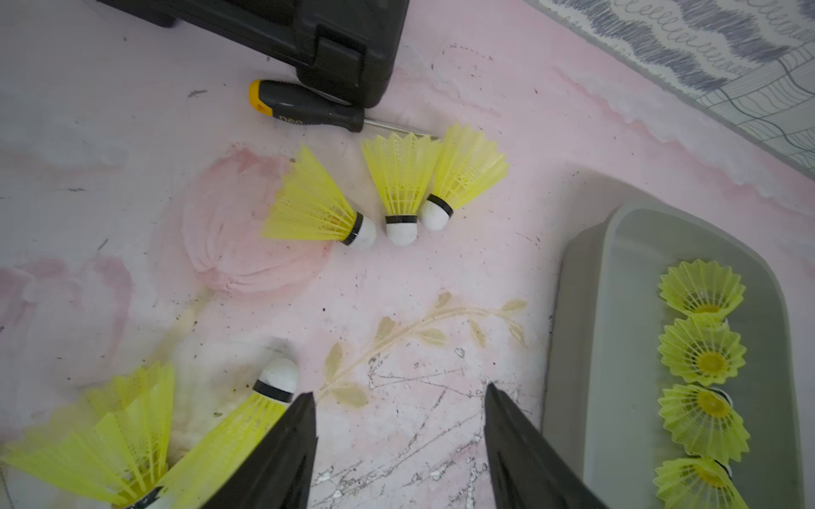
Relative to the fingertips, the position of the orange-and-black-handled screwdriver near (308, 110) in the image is higher.
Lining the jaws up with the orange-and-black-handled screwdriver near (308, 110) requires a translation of 71 millimeters to the left and 77 millimeters up.
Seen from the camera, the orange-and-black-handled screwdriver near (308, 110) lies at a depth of 222 millimeters.
